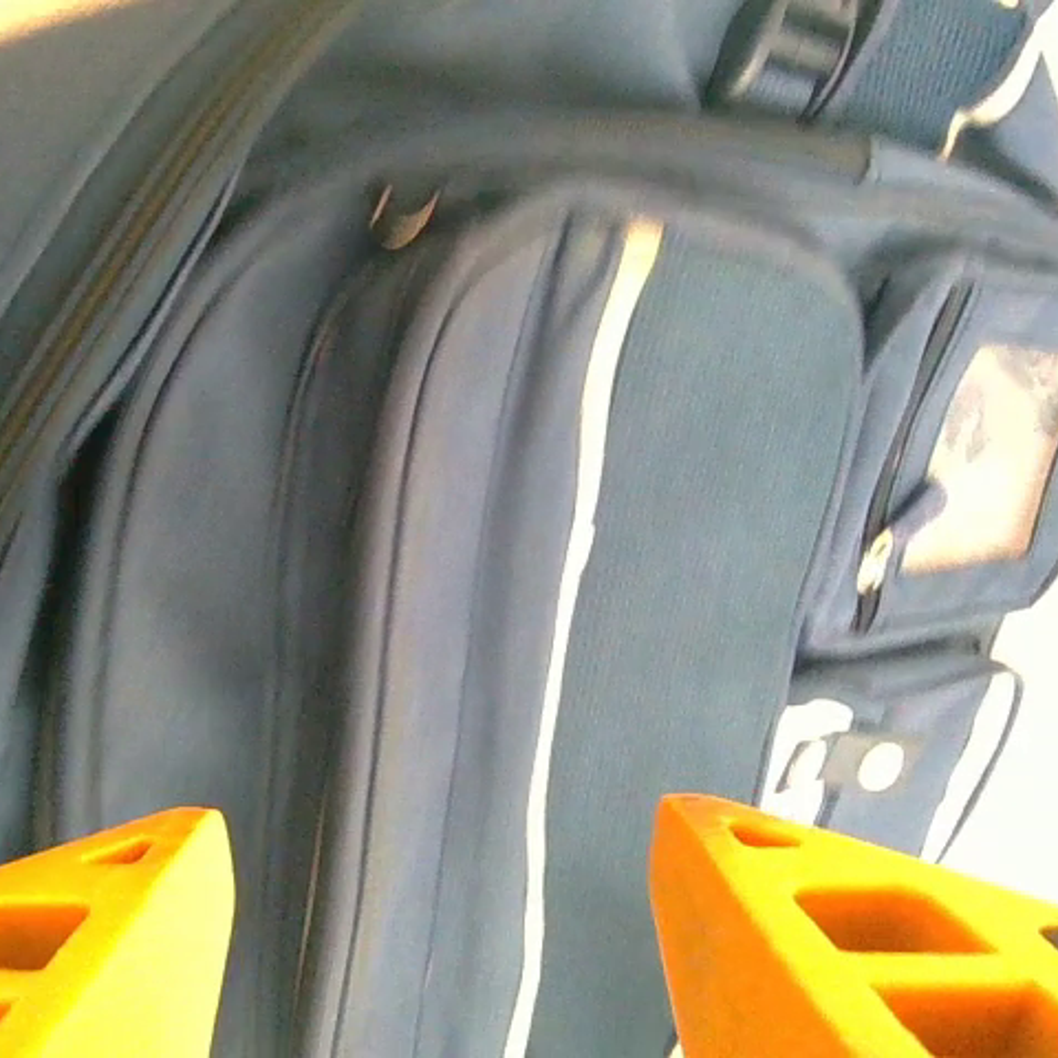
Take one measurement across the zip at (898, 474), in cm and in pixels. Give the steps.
Actual size ≈ 10.7 cm
Opposite edges: (855, 631), (951, 289)
Size in pixels = √((951 - 855)² + (631 - 289)²) = 355 px
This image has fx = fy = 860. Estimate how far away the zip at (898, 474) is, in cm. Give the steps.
Distance from the camera = focal length × actual size / size in pixels = 860 × 10.7 / 355 = 25.9 cm
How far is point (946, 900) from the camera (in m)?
0.07
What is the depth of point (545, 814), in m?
0.19
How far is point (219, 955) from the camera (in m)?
0.09
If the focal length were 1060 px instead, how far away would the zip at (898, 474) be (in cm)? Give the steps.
Distance from the camera = focal length × actual size / size in pixels = 1060 × 10.7 / 355 = 31.9 cm
